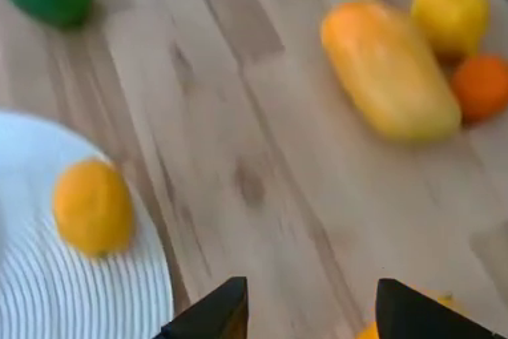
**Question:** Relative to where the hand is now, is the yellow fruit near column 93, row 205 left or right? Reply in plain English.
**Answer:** To bring the tool in line with the yellow fruit near column 93, row 205, nudge it left.

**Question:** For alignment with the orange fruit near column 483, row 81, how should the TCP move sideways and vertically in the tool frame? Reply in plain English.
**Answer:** For the TCP to aim directly at the orange fruit near column 483, row 81, the required in-plane correction is 123 mm to the right and 47 mm up.

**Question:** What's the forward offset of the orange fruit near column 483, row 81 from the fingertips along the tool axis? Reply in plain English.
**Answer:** The orange fruit near column 483, row 81 lies ahead of the gripper tips, along the gripper axis, by 202 mm.

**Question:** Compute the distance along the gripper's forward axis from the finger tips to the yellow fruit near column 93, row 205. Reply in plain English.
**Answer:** To be level with the yellow fruit near column 93, row 205, the gripper must still advance 151 mm.

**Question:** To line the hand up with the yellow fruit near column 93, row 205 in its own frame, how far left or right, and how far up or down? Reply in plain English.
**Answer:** To line the gripper up with the yellow fruit near column 93, row 205 in its own frame, it should move 124 mm to the left and 23 mm down.

